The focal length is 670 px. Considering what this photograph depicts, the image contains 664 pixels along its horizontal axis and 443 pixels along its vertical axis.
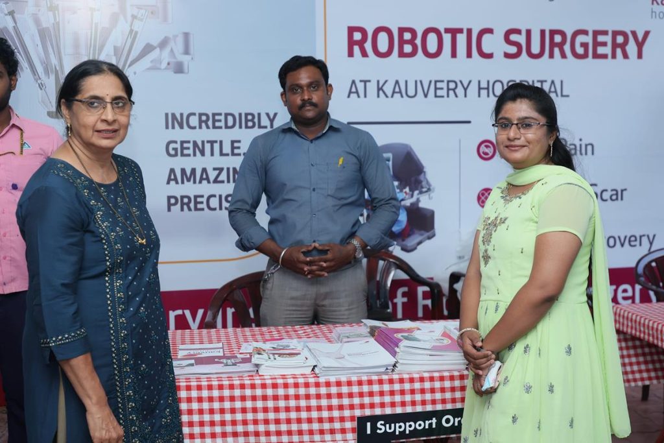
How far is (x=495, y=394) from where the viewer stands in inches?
71.7

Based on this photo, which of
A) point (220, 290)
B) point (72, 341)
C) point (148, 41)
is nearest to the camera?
point (72, 341)

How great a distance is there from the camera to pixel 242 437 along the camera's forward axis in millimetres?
2035

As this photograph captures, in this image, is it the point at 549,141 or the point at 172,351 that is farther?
the point at 172,351

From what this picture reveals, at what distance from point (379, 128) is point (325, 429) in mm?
2372

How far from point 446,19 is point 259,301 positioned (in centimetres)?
209

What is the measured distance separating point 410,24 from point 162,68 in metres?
1.49

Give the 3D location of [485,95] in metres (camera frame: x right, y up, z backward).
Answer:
(0.96, 0.78, -4.19)

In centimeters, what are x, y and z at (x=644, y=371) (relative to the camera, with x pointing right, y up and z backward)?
(138, -66, -296)

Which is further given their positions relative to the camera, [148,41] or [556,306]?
[148,41]

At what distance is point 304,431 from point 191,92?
7.84ft

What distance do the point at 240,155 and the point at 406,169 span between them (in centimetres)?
102

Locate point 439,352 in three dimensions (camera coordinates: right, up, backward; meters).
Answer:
(0.34, -0.42, -2.14)

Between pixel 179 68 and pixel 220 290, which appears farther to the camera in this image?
pixel 179 68

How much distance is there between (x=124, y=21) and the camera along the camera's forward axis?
3.77 metres

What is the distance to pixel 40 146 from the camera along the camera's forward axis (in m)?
2.56

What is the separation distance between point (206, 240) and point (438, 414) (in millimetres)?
2192

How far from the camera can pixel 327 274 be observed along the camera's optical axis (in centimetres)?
298

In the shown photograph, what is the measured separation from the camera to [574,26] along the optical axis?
4.27 m

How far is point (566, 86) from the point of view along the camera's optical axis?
4293 mm

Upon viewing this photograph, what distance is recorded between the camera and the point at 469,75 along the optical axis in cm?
417

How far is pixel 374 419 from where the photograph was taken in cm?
205

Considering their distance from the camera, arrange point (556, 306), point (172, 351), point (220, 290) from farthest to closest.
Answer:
point (220, 290) > point (172, 351) > point (556, 306)
